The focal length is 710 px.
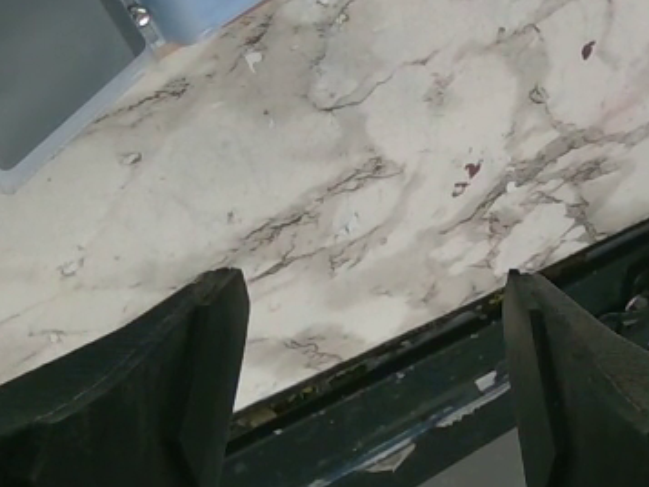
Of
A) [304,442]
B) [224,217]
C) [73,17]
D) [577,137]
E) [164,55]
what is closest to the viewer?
[73,17]

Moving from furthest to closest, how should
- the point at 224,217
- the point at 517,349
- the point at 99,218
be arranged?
the point at 224,217, the point at 99,218, the point at 517,349

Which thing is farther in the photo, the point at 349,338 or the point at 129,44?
the point at 349,338

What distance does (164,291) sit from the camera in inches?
11.19

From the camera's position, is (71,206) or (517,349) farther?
(71,206)

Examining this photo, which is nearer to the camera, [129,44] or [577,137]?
[129,44]

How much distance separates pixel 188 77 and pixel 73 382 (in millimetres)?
161

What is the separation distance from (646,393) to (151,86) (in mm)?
189

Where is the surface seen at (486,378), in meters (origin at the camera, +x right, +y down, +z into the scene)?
(0.104, 0.087, 0.457)

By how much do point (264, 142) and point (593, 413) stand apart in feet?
0.649

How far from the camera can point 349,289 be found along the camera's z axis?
1.111 feet

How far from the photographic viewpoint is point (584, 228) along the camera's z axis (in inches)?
16.26

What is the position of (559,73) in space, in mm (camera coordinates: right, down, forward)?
(110, -80, 323)

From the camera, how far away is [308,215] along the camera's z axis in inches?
11.71

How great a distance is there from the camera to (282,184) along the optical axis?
0.922ft

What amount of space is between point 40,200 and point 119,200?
2.5cm

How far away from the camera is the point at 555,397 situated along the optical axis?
0.344 ft

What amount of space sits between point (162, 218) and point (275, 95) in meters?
0.060

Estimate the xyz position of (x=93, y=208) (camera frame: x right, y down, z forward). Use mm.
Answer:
(-77, -12, 248)

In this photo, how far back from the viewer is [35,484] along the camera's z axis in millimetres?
70

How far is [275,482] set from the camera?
0.402m

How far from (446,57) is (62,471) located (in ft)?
0.794

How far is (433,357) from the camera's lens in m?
0.410
